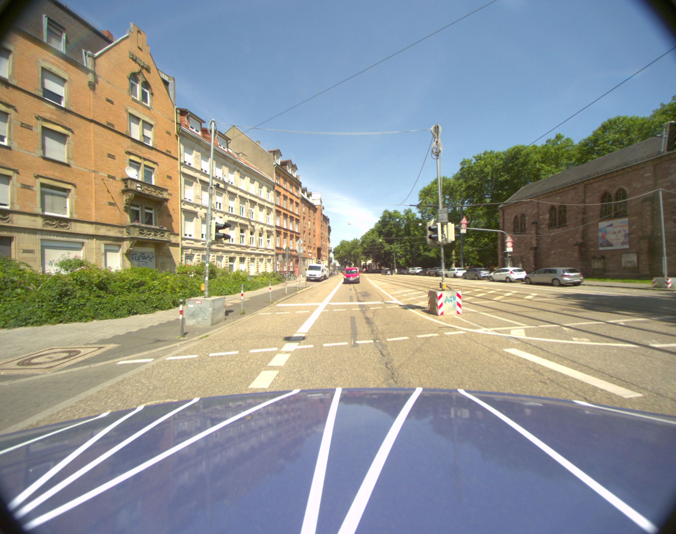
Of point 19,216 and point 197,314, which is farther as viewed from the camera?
point 19,216

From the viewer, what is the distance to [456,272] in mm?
33753

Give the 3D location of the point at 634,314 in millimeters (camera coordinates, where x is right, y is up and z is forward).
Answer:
(9512, -1451, 7654)

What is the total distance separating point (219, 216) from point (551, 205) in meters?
36.5

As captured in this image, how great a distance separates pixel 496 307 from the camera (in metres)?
9.32

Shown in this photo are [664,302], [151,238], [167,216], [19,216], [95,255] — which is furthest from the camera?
[167,216]

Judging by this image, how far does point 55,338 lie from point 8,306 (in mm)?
2901

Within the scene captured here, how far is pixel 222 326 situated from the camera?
7.19 m

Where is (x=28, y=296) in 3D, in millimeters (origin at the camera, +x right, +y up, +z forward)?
(-9325, -797, 7111)

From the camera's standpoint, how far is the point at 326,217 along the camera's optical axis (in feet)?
209

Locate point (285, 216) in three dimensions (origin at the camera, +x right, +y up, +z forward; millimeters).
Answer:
(-8819, 8883, 39304)

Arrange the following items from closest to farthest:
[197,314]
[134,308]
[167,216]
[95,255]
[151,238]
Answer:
1. [197,314]
2. [134,308]
3. [95,255]
4. [151,238]
5. [167,216]

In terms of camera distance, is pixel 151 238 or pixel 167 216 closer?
pixel 151 238

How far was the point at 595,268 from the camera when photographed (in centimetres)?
2230

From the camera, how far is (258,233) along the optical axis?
32379 millimetres

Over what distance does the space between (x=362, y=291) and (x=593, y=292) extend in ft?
48.1

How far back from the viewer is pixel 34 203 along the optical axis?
44.4ft

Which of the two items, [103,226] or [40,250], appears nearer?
[40,250]

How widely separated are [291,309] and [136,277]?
6.61m

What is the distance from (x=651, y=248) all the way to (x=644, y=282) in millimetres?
3418

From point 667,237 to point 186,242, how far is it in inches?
1548

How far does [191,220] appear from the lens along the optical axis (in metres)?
23.1

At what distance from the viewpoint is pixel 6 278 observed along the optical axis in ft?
24.1
